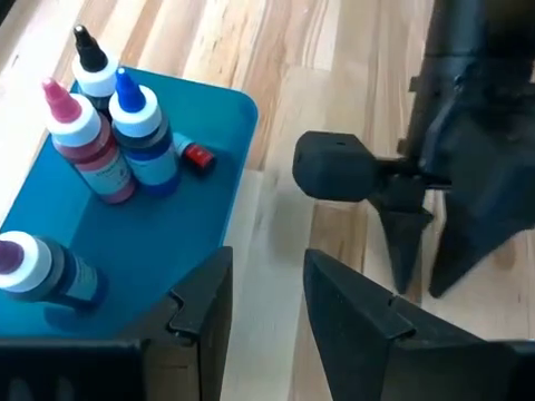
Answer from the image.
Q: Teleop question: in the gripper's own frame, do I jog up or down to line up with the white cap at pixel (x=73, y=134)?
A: up
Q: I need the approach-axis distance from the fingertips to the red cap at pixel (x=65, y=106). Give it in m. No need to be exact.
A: 0.10
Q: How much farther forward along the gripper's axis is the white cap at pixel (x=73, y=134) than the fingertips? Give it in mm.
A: 100
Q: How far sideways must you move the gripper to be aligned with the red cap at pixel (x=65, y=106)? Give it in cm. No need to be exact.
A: left by 10
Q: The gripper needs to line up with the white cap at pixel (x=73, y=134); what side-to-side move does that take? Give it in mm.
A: left by 102
